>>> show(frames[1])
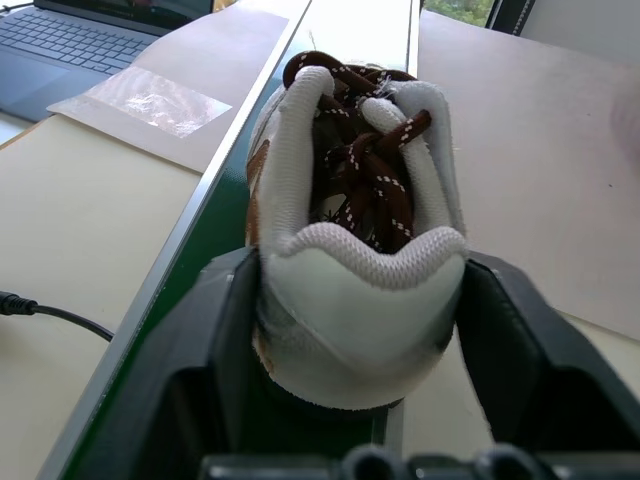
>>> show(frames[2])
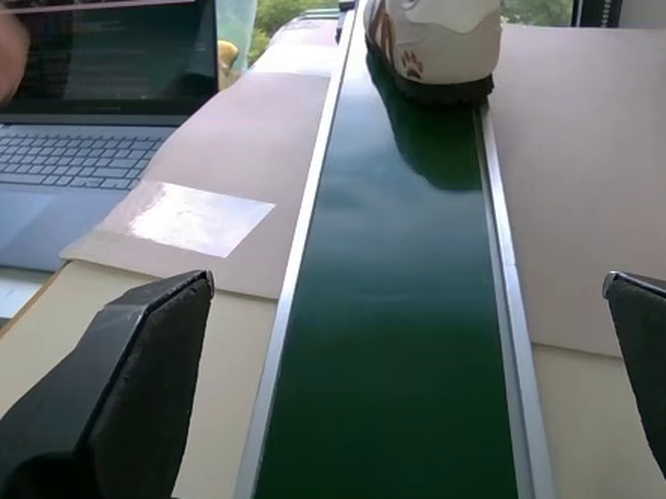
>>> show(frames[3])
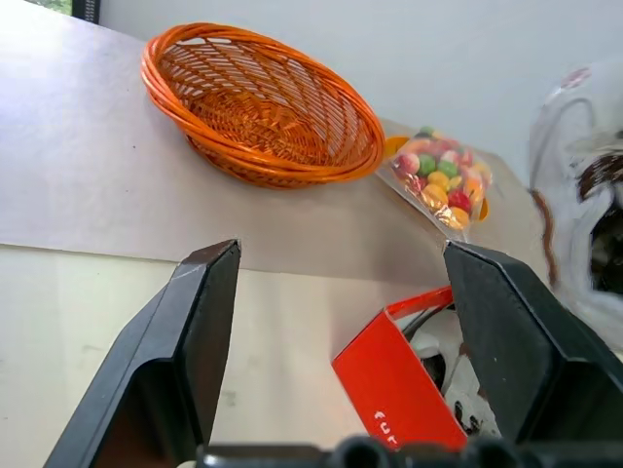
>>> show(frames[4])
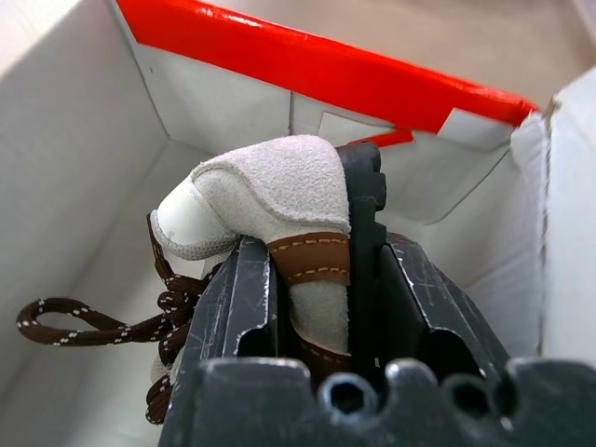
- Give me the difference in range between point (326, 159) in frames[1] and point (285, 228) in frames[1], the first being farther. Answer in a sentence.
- The depth gap between point (285, 228) in frames[1] and the farther point (326, 159) in frames[1] is 0.9 inches.
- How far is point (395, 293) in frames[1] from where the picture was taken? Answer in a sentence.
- Point (395, 293) in frames[1] is at a depth of 2.9 inches.
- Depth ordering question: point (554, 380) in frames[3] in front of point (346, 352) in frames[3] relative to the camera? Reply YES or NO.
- YES
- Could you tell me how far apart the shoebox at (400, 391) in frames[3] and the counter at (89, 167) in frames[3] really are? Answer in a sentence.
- The shoebox at (400, 391) in frames[3] and the counter at (89, 167) in frames[3] sit about 10.5 inches from each other.
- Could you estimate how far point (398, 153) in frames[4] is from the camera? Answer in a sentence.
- The depth of point (398, 153) in frames[4] is 6.1 inches.
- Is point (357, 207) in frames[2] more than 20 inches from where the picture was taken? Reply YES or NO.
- NO
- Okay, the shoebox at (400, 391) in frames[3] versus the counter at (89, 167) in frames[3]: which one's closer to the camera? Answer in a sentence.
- Between the shoebox at (400, 391) in frames[3] and the counter at (89, 167) in frames[3], the lens is nearest to the shoebox.
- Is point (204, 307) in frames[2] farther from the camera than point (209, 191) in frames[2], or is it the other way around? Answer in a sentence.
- In terms of distance to the camera, between point (204, 307) in frames[2] and point (209, 191) in frames[2] the larger belongs to point (209, 191) in frames[2].
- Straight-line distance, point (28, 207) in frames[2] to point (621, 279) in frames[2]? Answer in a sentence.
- Point (28, 207) in frames[2] and point (621, 279) in frames[2] are 19.7 inches apart.
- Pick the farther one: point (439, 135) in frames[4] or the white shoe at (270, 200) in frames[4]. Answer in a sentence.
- Between point (439, 135) in frames[4] and the white shoe at (270, 200) in frames[4], the greater distance from the camera belongs to point (439, 135) in frames[4].
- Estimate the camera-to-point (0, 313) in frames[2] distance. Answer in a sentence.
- The camera sees point (0, 313) in frames[2] at a depth of 15.4 inches.
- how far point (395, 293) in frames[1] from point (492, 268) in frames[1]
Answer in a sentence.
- From point (395, 293) in frames[1] to point (492, 268) in frames[1] it is 0.9 inches.
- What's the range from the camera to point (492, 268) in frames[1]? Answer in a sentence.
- Point (492, 268) in frames[1] has a depth from the camera of 3.2 inches.
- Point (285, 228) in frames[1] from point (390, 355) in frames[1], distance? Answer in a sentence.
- The actual distance between point (285, 228) in frames[1] and point (390, 355) in frames[1] is close to 1.4 inches.
